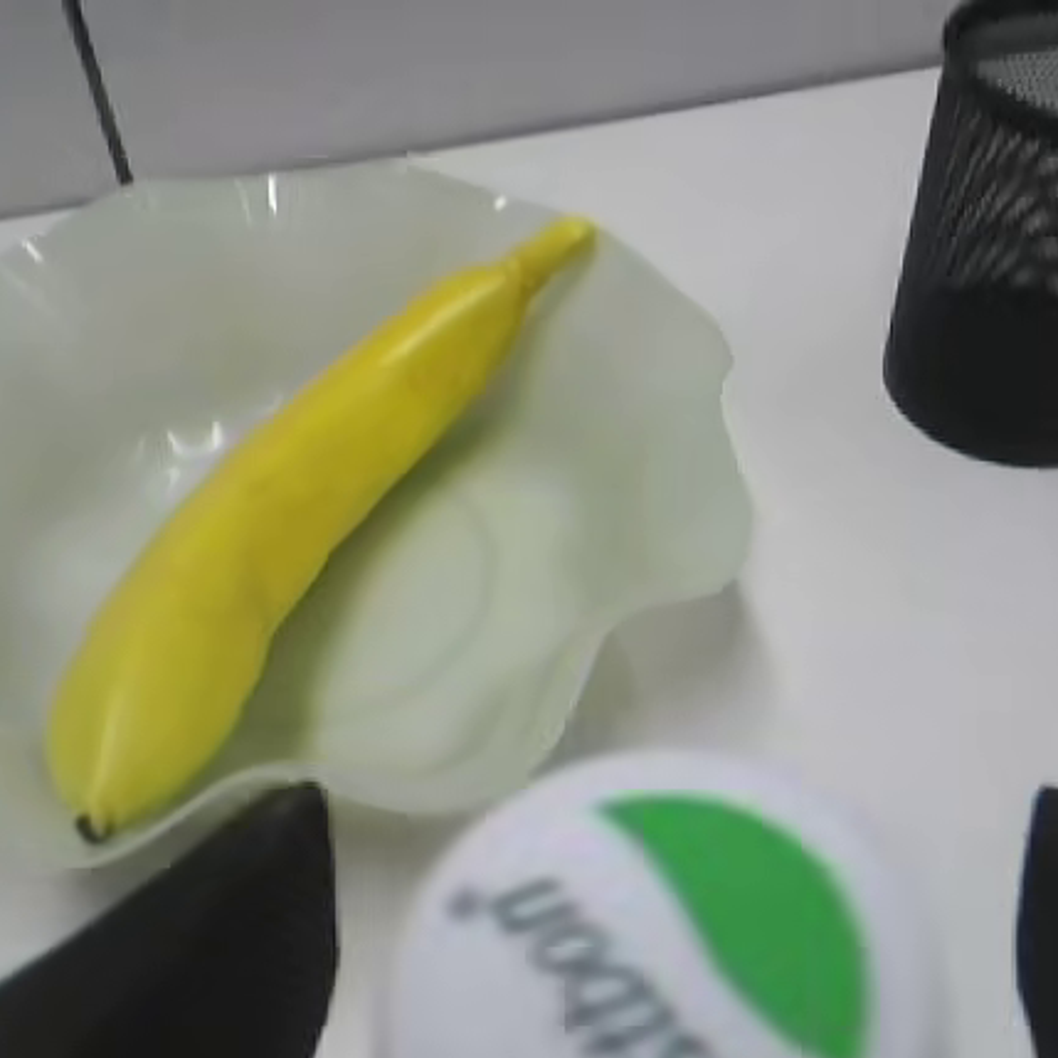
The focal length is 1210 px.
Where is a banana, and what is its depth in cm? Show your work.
Pixel: (274, 531)
Edge pixels: (230, 451), (345, 536)
Span in the image = sqrt((345 - 230)**2 + (536 - 451)**2) = 143 px
Actual span ~ 3.2 cm
Depth = focal length * actual span / span in the image = 1210 * 3.2 / 143 = 27.1 cm
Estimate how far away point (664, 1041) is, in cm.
6.2
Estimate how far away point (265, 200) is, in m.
0.331
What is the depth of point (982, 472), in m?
0.334
